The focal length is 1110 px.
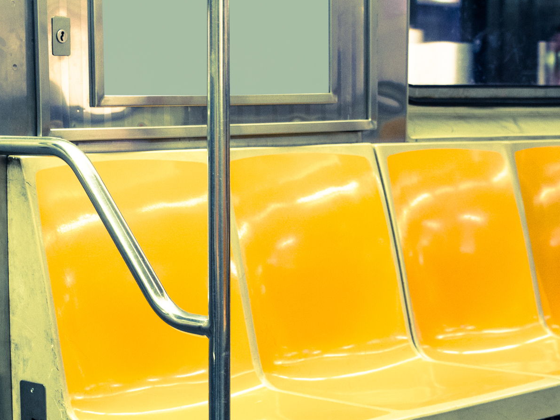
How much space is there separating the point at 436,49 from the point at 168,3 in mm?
1299

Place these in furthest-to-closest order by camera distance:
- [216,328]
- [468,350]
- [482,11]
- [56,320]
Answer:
[482,11] → [468,350] → [56,320] → [216,328]

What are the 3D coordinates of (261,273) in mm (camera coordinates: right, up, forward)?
(-45, -156, 2711)

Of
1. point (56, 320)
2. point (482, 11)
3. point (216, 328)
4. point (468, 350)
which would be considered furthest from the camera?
point (482, 11)

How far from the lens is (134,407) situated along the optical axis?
2.30 m

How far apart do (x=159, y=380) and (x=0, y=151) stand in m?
0.61

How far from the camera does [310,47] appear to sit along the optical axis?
3.04 metres

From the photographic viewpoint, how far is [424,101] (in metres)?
3.68

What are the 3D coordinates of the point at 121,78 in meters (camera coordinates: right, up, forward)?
(-0.37, 0.30, 2.56)

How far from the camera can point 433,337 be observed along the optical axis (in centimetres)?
302

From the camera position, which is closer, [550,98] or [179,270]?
[179,270]

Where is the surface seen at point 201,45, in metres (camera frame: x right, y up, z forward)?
(-0.19, 0.40, 2.73)

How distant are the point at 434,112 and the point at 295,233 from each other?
3.57 feet

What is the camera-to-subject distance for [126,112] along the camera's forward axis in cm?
258

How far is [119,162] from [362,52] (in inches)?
37.2

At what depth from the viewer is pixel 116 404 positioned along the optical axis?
90.7 inches

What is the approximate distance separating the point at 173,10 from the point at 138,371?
88 centimetres

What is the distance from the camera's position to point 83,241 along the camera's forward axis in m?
2.35

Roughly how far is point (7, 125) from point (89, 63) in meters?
0.27

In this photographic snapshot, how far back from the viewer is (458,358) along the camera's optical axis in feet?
9.69

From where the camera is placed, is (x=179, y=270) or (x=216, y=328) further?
(x=179, y=270)

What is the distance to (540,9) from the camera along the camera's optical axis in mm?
4049

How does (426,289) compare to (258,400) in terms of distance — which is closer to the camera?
(258,400)
